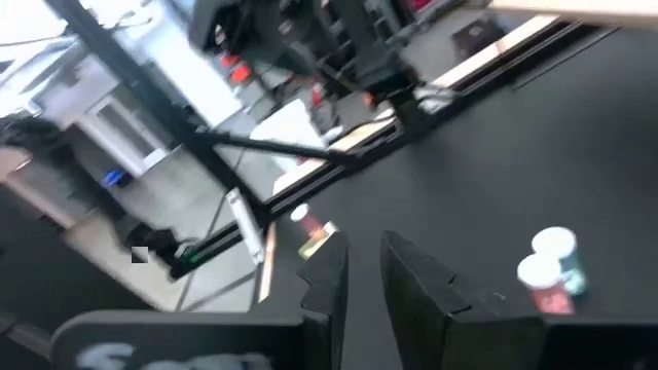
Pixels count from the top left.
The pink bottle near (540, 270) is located 20.3 centimeters from the end effector's fingertips.
